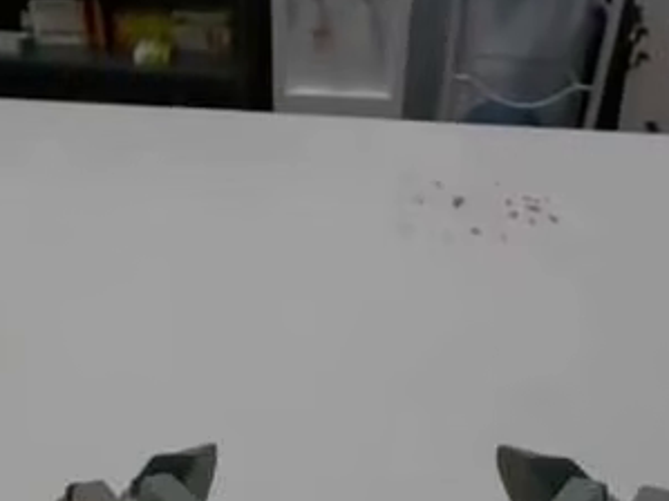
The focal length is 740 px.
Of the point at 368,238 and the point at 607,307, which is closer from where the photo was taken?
the point at 607,307

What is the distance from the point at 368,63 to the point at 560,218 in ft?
3.875

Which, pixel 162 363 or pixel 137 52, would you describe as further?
pixel 137 52

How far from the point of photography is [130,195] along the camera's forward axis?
0.560 m

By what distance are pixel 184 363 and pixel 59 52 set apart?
168.5cm

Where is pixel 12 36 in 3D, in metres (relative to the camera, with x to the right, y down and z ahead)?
(-0.808, -0.533, 1.858)

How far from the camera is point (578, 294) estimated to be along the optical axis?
47.3 cm

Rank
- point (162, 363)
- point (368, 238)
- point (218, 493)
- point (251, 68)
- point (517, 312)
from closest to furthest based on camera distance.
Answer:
point (218, 493) < point (162, 363) < point (517, 312) < point (368, 238) < point (251, 68)

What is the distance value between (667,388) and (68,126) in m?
0.525

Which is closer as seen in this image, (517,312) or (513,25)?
(517,312)

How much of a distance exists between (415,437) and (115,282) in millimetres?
218

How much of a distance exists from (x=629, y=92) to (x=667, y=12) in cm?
21.1

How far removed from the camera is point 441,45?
1.933 m

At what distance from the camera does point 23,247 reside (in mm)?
497

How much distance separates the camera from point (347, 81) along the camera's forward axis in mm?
1687

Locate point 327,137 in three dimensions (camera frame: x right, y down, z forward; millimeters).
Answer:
(-6, -98, 655)

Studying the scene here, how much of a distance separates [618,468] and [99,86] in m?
1.809

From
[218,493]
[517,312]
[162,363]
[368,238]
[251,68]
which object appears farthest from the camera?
[251,68]

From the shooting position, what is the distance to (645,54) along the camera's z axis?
1.821 meters

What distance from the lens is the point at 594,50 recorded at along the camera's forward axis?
1831 mm

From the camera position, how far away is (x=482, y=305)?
1.506 feet

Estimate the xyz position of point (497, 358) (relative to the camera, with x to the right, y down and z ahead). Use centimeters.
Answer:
(9.3, 6.2, 41.9)

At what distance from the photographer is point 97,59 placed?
183.0 cm
